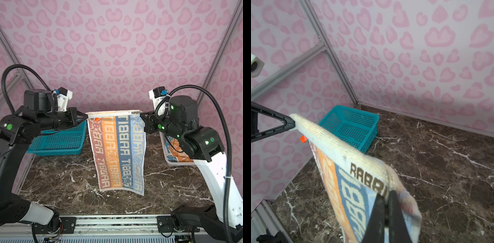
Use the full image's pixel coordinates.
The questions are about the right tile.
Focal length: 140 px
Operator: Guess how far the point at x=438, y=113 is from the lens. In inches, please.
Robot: around 26 inches
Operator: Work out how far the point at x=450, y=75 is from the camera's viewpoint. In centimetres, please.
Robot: around 51 centimetres
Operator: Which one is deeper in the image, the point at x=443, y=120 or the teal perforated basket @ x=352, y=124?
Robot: the teal perforated basket @ x=352, y=124
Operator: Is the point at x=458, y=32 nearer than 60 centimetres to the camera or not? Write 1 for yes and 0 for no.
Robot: 1
